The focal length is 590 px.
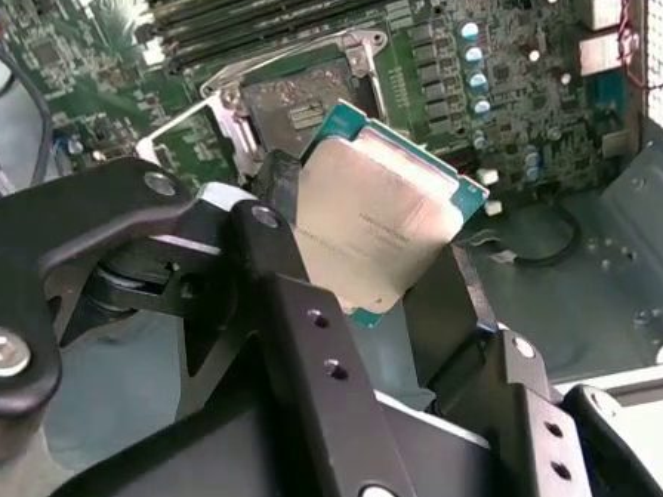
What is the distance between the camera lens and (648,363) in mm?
227

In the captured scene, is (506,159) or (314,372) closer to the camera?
(314,372)

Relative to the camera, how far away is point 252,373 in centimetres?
8.4

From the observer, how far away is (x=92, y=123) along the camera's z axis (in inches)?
12.96

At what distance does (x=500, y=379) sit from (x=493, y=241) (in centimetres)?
24.2

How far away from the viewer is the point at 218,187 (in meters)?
0.124

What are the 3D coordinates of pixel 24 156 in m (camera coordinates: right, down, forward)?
(-0.188, -0.057, 0.357)

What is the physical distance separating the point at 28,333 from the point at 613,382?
22.2 cm

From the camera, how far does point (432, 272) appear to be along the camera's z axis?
0.152 metres

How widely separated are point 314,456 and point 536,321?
23.4 cm

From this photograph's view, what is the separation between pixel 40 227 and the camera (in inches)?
3.13

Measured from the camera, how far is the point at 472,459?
0.285ft

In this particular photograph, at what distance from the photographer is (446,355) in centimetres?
13.1

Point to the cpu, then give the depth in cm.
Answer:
[375,219], 14.7 cm

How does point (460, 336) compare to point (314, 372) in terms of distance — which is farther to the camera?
point (460, 336)

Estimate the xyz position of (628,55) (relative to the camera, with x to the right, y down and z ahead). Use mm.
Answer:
(138, -90, 278)

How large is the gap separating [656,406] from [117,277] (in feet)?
0.725

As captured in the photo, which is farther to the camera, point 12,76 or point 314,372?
point 12,76
